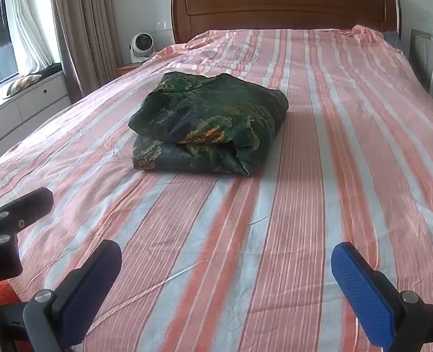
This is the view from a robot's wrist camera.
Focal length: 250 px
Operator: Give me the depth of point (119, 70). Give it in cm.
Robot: Around 211.8 centimetres.
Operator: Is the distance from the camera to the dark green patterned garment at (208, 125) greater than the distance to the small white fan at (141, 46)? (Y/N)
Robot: N
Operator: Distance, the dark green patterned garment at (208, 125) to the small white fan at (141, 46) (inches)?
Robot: That's roughly 82.8 inches.
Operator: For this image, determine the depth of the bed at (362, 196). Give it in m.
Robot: Close to 0.390 metres.
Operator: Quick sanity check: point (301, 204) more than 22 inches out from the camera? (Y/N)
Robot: N
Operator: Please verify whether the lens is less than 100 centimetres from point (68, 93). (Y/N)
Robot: N
